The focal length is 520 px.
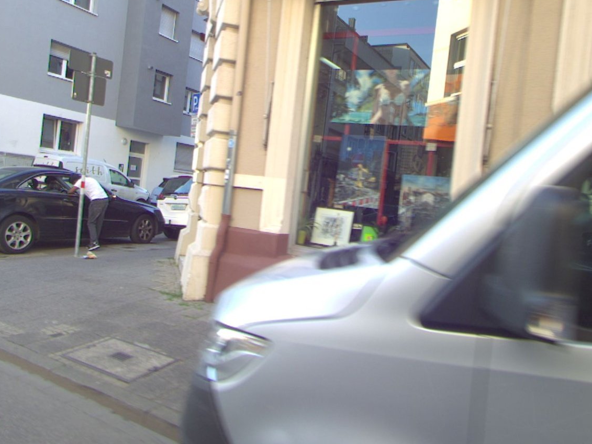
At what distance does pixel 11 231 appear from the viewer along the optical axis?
836 centimetres

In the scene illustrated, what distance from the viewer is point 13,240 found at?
8.36 meters

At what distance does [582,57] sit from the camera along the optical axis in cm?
126

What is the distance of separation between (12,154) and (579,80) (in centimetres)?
1909

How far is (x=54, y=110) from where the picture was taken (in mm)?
18718

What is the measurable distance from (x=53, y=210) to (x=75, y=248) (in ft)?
4.39

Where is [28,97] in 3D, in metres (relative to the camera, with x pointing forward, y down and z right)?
(17.77, -4.22, -9.44)

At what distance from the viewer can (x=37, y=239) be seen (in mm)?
8754

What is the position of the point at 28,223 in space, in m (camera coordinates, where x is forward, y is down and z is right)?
(8.47, 0.02, -4.46)

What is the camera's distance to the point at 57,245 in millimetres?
10044

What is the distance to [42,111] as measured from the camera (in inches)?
722

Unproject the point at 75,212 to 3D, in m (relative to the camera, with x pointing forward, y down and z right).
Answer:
(9.11, -0.17, -3.95)

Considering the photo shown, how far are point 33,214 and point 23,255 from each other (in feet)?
2.18

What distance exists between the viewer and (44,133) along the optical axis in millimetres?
18866

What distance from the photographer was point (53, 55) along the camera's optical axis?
18.7 metres

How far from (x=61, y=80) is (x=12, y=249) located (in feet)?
41.2
